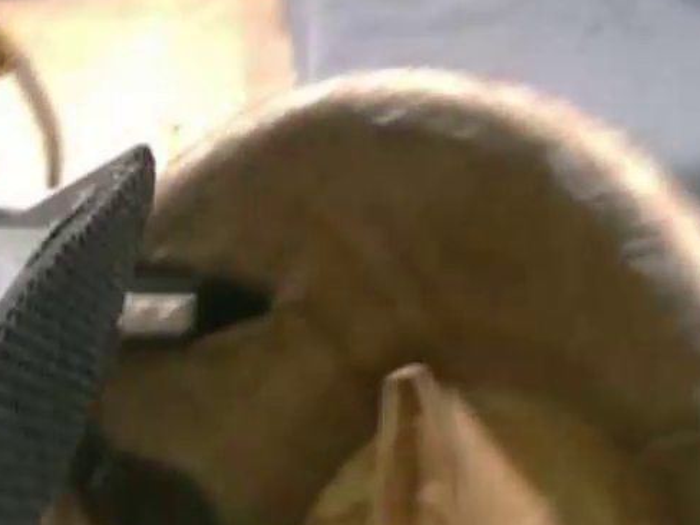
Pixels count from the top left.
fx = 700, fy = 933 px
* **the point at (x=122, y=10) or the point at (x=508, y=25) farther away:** The point at (x=122, y=10).
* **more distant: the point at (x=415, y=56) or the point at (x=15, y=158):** The point at (x=15, y=158).
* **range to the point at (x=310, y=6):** 858 millimeters.
